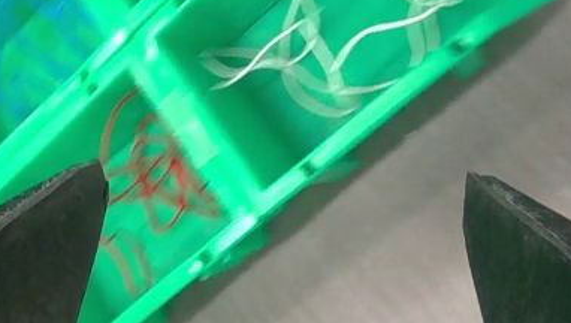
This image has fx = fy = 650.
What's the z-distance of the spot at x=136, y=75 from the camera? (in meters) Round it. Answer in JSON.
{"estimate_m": 0.34}
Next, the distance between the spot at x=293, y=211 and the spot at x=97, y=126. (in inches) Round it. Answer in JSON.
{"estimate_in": 5}
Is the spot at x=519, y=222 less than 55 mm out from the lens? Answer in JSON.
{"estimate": false}
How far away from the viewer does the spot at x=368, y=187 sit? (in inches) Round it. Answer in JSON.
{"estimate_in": 15}
